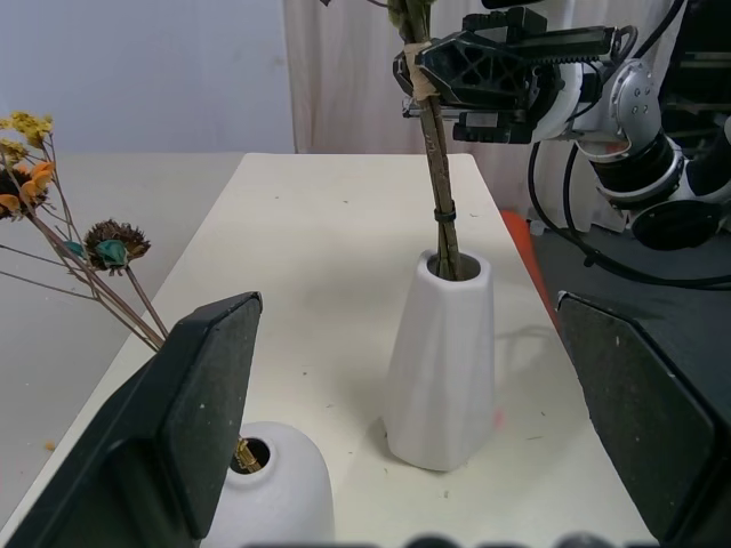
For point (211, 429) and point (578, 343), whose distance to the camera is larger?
point (578, 343)
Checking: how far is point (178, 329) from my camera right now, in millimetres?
77
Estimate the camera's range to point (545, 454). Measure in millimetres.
308
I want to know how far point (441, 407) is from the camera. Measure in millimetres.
273
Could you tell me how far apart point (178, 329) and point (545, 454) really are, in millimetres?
300
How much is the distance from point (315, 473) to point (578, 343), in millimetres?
165
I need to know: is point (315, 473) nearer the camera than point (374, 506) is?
Yes
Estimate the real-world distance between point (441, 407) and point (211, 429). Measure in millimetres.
219
